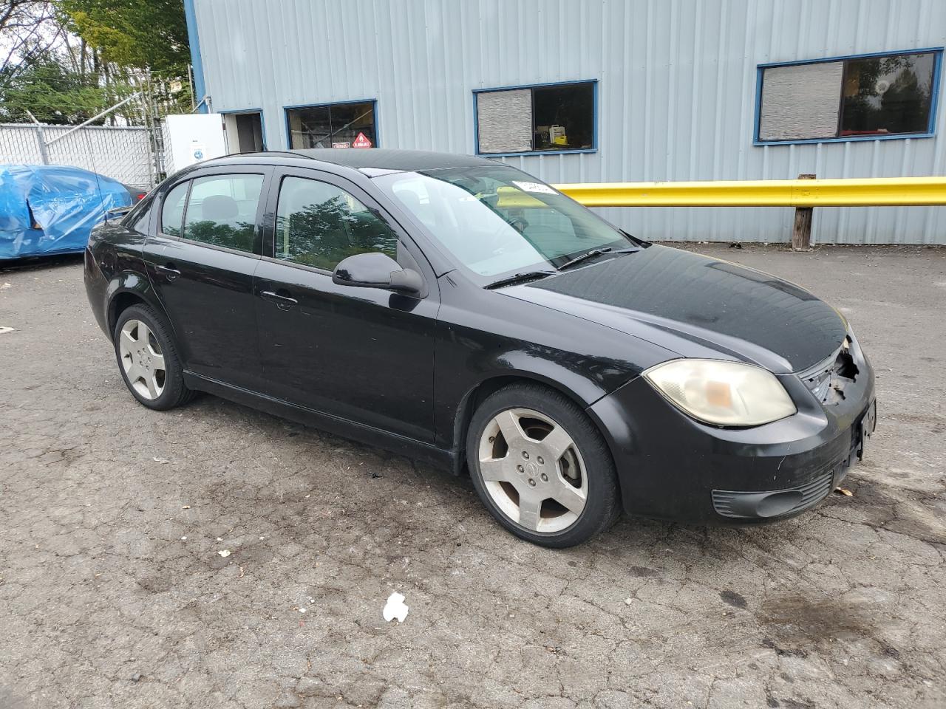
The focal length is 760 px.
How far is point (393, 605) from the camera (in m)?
2.820
